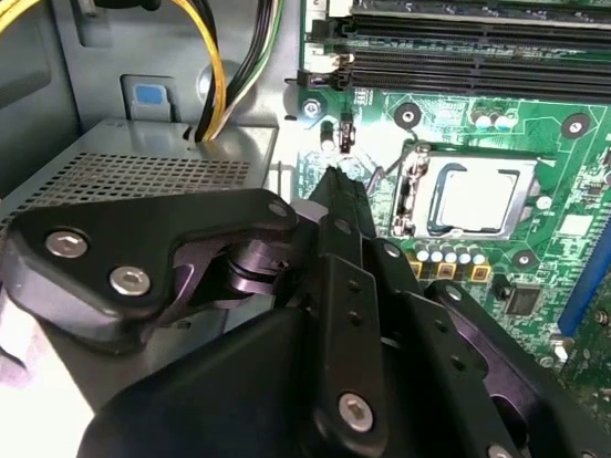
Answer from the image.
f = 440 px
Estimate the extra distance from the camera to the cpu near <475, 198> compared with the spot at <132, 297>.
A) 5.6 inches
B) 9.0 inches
A
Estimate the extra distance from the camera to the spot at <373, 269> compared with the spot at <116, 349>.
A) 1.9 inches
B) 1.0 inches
A
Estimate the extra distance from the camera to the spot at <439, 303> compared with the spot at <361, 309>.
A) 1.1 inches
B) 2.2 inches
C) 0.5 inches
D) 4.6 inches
A
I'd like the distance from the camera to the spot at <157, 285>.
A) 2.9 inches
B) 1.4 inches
A
